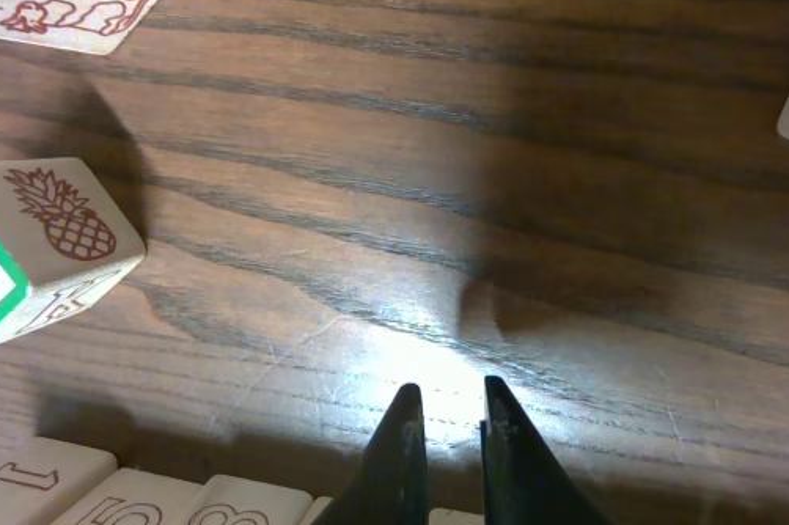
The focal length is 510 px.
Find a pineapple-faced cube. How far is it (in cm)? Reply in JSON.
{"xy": [43, 247], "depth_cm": 10.4}
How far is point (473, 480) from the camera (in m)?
0.120
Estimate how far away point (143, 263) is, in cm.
12.8
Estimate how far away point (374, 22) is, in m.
0.103
